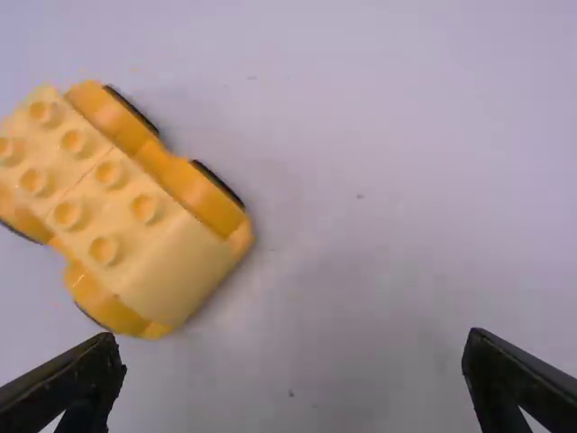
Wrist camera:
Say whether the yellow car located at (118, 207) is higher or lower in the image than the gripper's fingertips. higher
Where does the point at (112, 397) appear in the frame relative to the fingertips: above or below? below
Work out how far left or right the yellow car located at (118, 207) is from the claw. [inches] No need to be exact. 2 inches left
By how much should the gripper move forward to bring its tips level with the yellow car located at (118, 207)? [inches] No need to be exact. 1 inch
